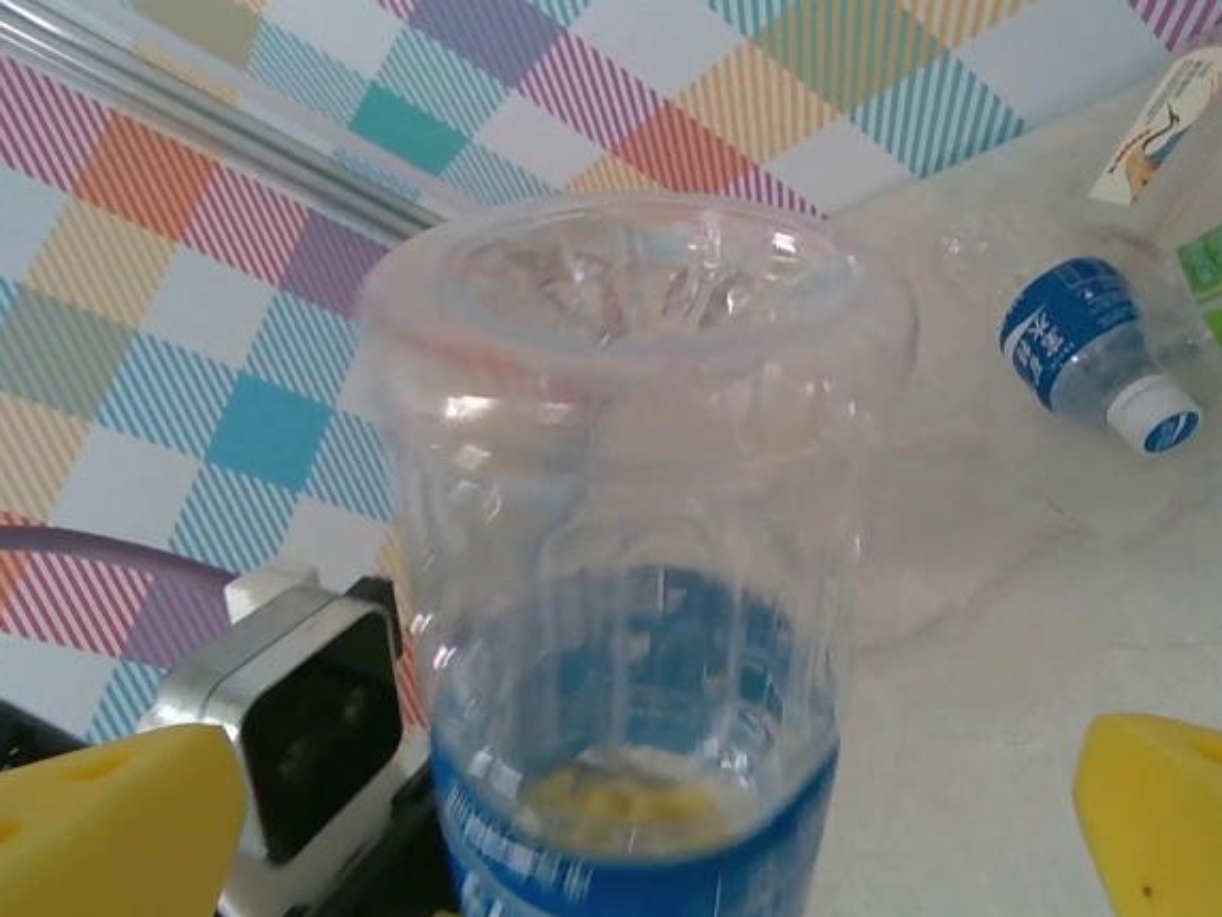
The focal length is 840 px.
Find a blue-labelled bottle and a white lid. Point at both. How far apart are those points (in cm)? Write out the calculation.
Blue-labelled bottle: pixel (1071, 320), depth ≈ 37.5 cm
White lid: pixel (1152, 412), depth ≈ 35.2 cm
Offset in the image plane ≈ 4.8 cm
Depth offset = 37.5 - 35.2 = 2.3 cm
Straight-line distance = √(offset in the image plane² + depth offset²) = √(4.8² + 2.3²) = 5.3 cm
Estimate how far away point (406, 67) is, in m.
0.64
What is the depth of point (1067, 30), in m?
0.46
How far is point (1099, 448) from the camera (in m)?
0.41
